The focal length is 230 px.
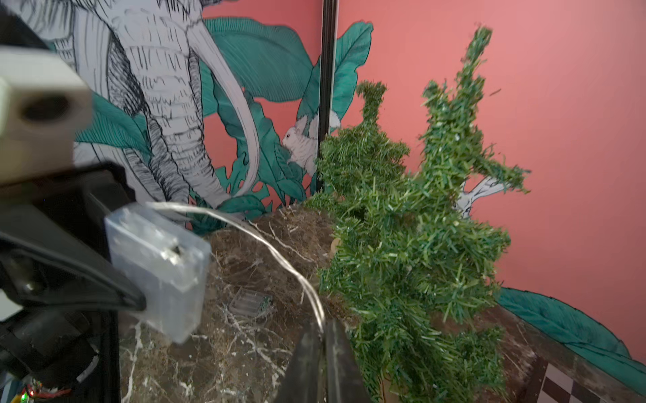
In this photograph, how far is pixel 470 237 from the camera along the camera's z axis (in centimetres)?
20.9

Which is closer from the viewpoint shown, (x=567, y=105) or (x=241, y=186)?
(x=567, y=105)

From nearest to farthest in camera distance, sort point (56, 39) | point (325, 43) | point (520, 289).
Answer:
point (56, 39) → point (520, 289) → point (325, 43)

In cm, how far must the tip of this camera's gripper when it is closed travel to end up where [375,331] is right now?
14.3

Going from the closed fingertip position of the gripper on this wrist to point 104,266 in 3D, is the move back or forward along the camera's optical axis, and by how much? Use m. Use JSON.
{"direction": "forward", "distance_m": 0.032}

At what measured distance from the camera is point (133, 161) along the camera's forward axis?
558mm

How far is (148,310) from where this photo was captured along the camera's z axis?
138 millimetres

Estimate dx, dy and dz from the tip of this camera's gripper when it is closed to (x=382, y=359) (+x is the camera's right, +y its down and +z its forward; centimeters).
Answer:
(5.5, 7.7, 10.7)

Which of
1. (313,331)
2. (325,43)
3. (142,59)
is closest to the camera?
(313,331)

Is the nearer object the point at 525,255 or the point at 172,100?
the point at 525,255

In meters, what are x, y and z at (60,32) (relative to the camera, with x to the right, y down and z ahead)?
(-0.474, -0.298, 0.414)

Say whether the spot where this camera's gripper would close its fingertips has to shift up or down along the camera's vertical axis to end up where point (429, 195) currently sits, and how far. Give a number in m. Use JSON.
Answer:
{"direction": "up", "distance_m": 0.060}

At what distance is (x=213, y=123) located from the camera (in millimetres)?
636

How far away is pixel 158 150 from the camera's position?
1.908 feet

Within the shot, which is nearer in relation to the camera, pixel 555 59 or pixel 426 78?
pixel 555 59

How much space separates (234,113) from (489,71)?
634mm

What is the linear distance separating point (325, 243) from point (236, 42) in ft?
1.86

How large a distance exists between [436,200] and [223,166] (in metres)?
0.66

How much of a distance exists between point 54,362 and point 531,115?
0.91m

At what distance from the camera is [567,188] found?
0.43 m

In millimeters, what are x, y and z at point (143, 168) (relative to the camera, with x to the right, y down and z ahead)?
(-450, -93, 575)

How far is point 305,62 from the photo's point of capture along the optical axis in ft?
2.44

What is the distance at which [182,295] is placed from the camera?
121mm

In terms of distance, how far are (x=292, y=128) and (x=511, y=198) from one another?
0.66 m

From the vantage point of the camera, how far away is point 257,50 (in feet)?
2.08

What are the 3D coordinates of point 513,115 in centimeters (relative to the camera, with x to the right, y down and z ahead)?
(39.8, -17.7, 46.4)

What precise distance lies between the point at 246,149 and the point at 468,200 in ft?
2.13
